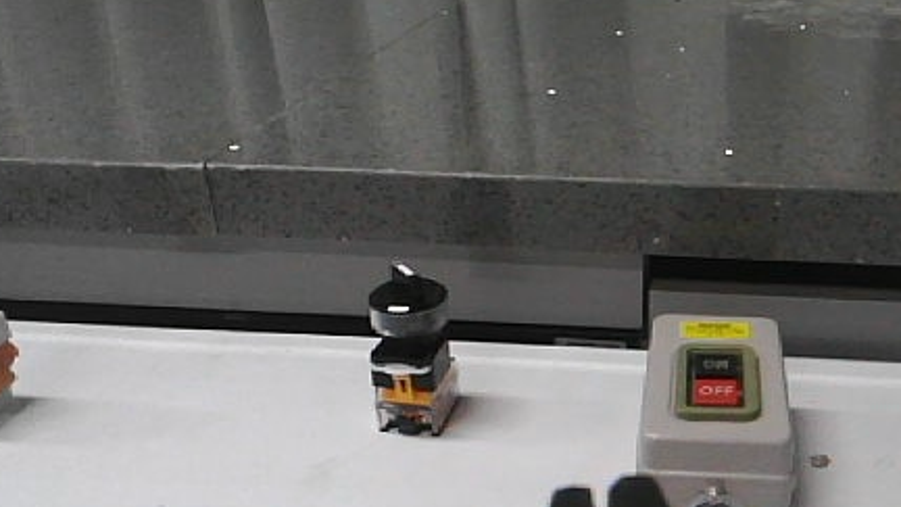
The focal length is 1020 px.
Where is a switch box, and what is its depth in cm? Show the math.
Position in the image: (718, 424)
Edge pixels: (639, 429), (795, 429)
Size in the image = 795 - 639 = 156 px
Actual size ≈ 5.8 cm
Depth = focal length · actual size / size in the image = 1020 · 5.8 / 156 = 37.9 cm
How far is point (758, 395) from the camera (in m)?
0.399
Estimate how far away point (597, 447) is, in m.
0.461
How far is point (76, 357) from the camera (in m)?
0.537
